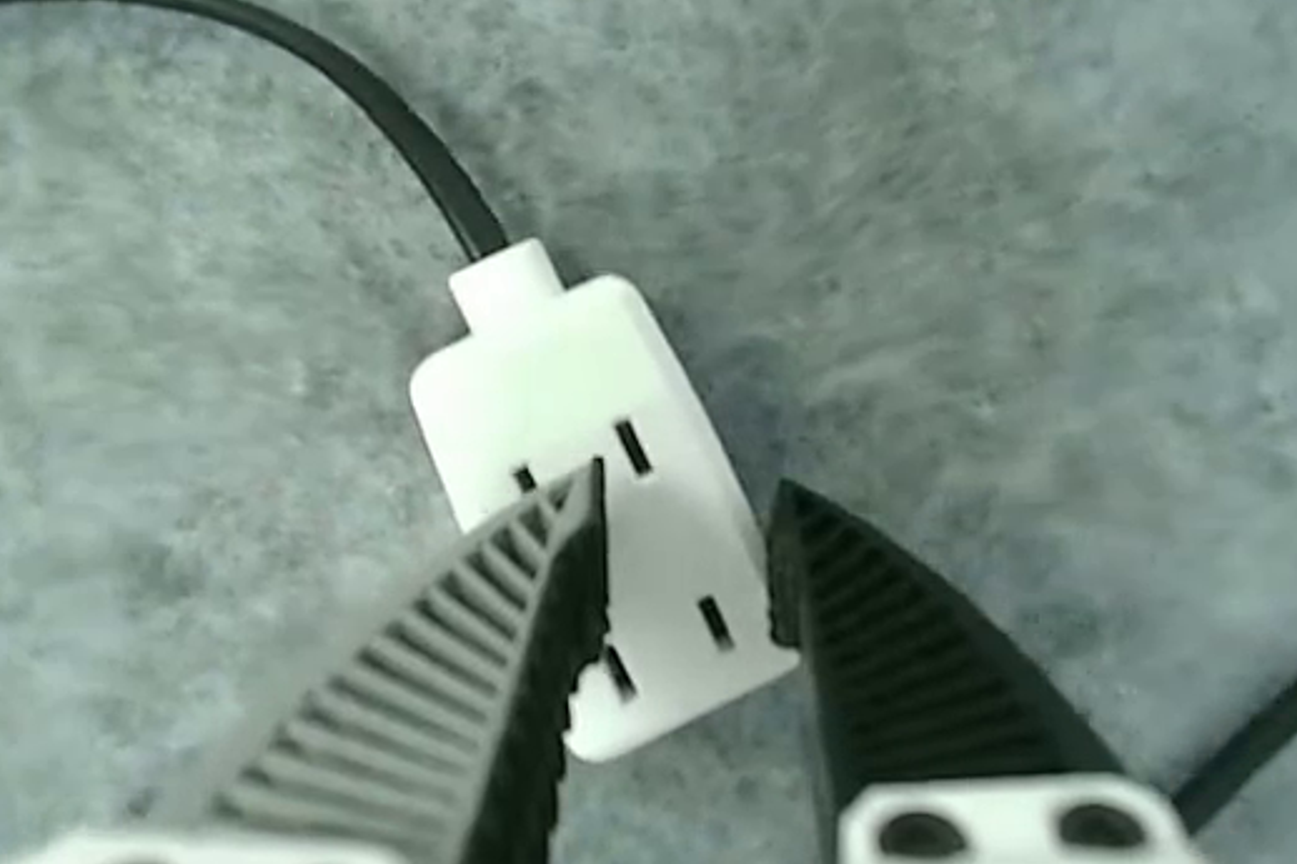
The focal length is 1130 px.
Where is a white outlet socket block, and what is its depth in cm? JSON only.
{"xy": [564, 376], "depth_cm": 12.6}
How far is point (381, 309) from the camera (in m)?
0.137
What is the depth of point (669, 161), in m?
0.141
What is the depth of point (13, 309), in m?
0.131
